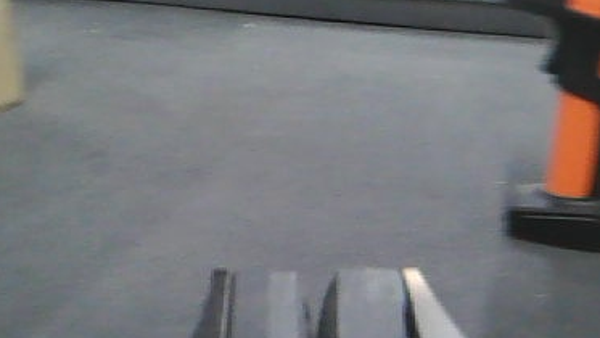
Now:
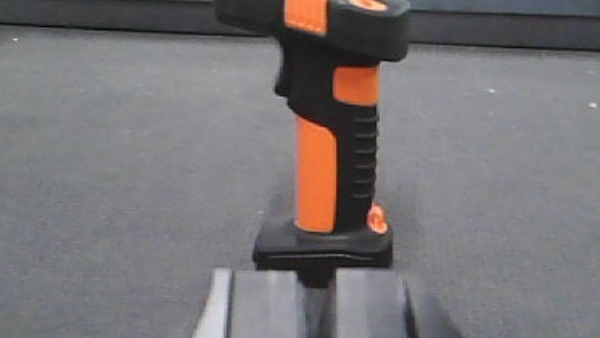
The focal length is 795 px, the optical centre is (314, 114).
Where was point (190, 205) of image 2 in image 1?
[435, 171]
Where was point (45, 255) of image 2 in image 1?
[321, 199]
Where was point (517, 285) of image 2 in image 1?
out of view
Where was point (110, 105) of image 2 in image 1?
[344, 84]
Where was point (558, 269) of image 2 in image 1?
out of view
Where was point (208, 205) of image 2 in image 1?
[451, 172]
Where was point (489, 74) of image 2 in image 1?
out of view
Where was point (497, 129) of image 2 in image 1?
out of view
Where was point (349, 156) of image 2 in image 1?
out of view
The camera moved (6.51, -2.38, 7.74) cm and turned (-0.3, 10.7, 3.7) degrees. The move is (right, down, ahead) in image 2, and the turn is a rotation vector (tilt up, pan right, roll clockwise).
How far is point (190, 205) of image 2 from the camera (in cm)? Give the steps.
Match in image 1: (435, 171)
Lens distortion: small
Without the rotation = (435, 171) rotated by (0.3, -10.7, -3.7) degrees = (289, 163)
Disparity in x = 289 - 190 = 99 px
Pixels from centre = 289 - 314 = -25 px
Depth = (focal length * move right - pixels from centre * move ahead) / disparity = (795 * 6.51 - (-25) * 7.74) / 99 = (5175.45 - (-193.5)) / 99 = 5368.95 / 99 = 54.2 cm
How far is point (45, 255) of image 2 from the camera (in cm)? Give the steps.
Match in image 1: (321, 199)
Lens distortion: small
Without the rotation = (321, 199) rotated by (0.3, -10.7, -3.7) degrees = (177, 200)
Disparity in x = 177 - 45 = 132 px
Pixels from centre = 177 - 314 = -137 px
Depth = (focal length * move right - pixels from centre * move ahead) / disparity = (795 * 6.51 - (-137) * 7.74) / 132 = (5175.45 - (-1060.38)) / 132 = 6235.83 / 132 = 47.2 cm
